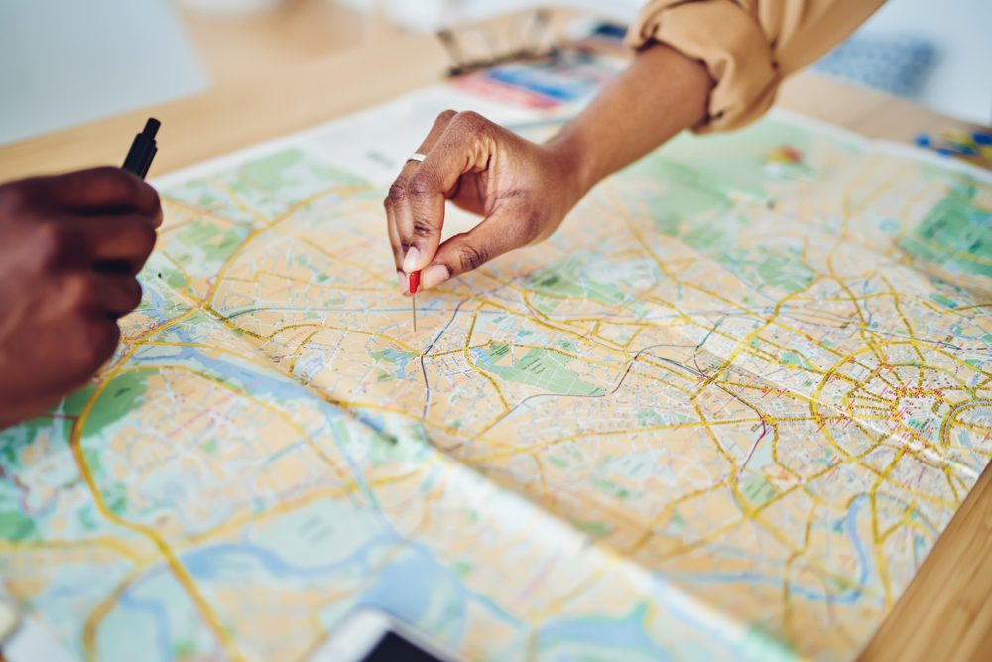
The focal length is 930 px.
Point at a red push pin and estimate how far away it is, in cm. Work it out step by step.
Location: (413, 293)
Endpoints: (414, 271), (415, 332)
Size in the image = sqrt((415 - 414)^2 + (332 - 271)^2) = 61 px
Actual size ≈ 3.0 cm
Depth = focal length * actual size / size in the image = 930 * 3.0 / 61 = 45.7 cm
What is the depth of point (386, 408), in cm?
41.6
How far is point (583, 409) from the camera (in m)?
0.42
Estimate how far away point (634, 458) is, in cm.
40.6
